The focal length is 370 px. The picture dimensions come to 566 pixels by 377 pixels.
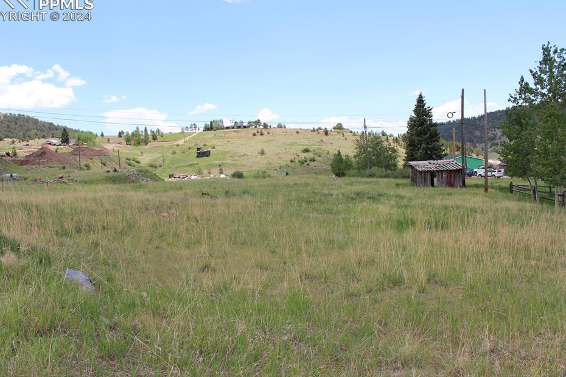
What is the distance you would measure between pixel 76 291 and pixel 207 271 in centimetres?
223

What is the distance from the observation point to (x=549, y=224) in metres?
10.8

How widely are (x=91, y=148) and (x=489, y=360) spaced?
270 feet

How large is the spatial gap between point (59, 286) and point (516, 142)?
25.3 metres

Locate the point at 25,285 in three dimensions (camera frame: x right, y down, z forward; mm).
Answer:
(-3248, 1232, 4625)

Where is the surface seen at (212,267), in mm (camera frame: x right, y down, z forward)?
(-1284, 1434, 6626)

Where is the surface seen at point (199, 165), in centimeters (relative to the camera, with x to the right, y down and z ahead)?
(-1743, -478, 7663)

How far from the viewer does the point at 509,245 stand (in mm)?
7971

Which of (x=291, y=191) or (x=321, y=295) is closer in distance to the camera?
(x=321, y=295)

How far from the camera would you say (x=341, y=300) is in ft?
16.3

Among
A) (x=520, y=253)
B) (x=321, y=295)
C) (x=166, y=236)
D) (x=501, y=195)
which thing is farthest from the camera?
(x=501, y=195)

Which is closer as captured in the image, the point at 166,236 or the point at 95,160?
the point at 166,236

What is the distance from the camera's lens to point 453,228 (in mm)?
10053

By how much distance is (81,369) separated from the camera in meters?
3.23

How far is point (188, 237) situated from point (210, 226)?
1.25 metres

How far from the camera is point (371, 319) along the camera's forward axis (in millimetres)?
4346

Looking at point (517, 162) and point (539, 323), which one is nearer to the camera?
point (539, 323)

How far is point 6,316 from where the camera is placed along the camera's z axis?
3848 millimetres

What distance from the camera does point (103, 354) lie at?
3.49 m

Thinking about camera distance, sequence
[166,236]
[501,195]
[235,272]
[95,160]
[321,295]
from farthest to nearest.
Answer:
[95,160]
[501,195]
[166,236]
[235,272]
[321,295]

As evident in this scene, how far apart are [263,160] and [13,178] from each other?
1864 inches

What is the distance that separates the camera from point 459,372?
3285 mm

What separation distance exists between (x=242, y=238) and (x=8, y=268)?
4826 millimetres
